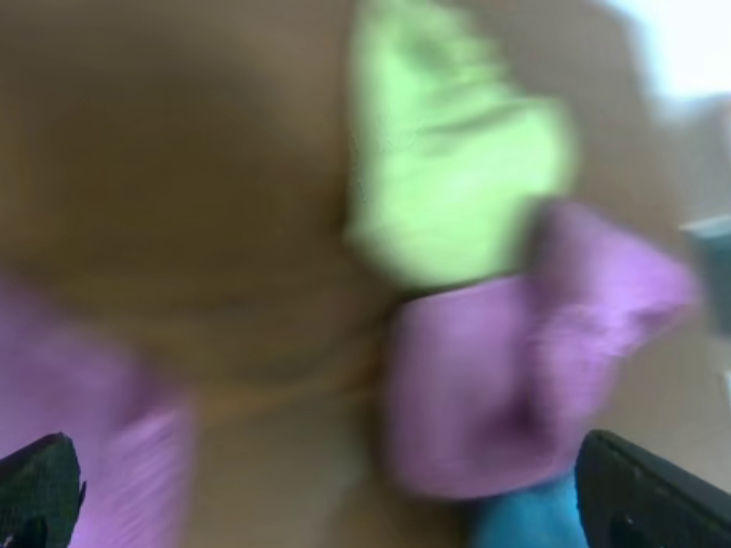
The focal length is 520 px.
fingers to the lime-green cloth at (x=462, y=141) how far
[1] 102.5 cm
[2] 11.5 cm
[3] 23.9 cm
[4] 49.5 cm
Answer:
3
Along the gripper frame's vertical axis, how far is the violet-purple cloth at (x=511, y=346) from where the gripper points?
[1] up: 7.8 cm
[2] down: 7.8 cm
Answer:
2
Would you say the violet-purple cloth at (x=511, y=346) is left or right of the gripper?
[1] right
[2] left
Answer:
1
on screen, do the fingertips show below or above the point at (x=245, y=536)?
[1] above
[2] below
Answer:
1
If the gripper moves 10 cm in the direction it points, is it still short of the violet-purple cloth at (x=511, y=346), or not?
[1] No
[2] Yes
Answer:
2
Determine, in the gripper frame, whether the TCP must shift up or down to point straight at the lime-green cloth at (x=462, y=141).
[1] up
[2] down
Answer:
1
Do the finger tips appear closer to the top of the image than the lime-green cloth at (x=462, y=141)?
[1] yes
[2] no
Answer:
2
